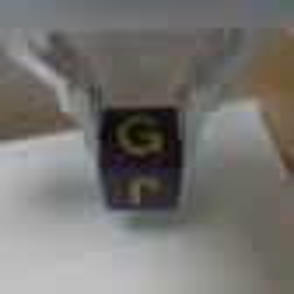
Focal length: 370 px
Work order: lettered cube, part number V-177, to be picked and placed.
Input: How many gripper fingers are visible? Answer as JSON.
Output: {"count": 2}
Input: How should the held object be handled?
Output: Keep a steady grip on its sides and lower it gently onto the surface before opening the fingers.
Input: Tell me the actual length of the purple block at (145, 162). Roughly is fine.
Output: Best guess, 2 inches.
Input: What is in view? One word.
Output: Block
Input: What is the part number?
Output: The part number is V-177.
